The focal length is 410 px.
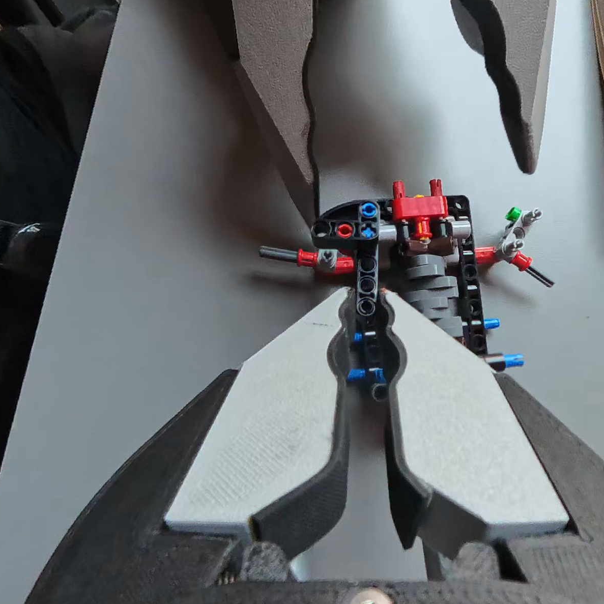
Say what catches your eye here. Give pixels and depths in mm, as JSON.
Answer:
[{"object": "black half-round plate", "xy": [351, 210], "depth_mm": 149}]

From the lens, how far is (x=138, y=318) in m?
0.188

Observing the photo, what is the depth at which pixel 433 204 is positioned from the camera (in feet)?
0.529

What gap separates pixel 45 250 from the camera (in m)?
0.212

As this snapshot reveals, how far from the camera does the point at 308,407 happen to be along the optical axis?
85 mm

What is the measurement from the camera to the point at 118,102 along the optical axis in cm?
20.5

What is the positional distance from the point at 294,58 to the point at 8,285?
161 mm

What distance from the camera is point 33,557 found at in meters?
0.171

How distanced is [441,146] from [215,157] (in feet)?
0.351

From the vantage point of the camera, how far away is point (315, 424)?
0.264ft

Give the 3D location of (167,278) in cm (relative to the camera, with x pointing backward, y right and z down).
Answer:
(-19.1, -5.5, -0.9)

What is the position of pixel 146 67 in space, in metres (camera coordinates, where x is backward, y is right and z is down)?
(-0.208, -0.066, -0.104)

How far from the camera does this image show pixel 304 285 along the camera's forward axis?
18.8cm
